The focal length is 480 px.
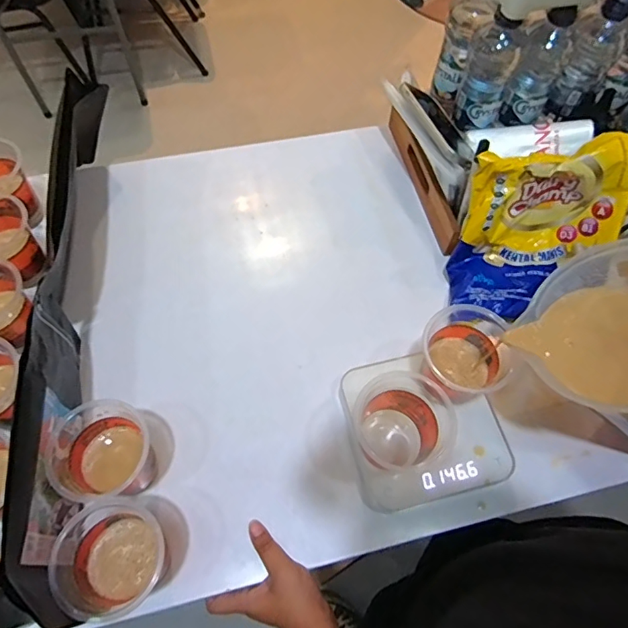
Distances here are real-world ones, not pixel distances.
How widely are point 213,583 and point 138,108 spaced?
2057 mm

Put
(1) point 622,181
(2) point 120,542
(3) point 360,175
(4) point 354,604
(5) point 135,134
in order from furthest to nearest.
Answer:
(5) point 135,134 > (4) point 354,604 > (3) point 360,175 > (1) point 622,181 > (2) point 120,542

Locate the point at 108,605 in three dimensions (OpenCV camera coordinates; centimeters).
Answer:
(-18.2, 25.8, 43.0)

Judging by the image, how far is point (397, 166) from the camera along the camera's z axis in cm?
75.0

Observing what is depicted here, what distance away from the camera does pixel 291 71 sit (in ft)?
7.680

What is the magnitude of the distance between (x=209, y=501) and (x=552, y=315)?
0.393 m

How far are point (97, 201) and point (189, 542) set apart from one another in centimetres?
48.2

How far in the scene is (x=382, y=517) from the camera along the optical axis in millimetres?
525

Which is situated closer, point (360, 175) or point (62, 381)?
point (62, 381)

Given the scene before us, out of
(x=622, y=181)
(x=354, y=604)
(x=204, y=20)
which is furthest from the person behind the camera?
(x=204, y=20)

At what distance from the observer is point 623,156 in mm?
544

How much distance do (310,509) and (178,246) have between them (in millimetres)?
382

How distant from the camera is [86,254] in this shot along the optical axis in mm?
654

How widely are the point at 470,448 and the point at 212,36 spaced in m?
2.354

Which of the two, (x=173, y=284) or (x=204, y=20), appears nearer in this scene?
(x=173, y=284)

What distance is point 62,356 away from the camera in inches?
19.98

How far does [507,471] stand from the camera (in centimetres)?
51.6

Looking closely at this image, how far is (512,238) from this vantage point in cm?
62.5

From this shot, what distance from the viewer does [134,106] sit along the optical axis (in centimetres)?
205.7

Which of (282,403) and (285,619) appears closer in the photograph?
(285,619)

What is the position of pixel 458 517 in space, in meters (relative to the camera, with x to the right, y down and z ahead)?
(0.156, 0.221, 0.526)

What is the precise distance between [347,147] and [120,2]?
1.760m

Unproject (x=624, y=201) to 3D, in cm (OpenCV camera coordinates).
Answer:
(36.5, -13.3, 57.0)
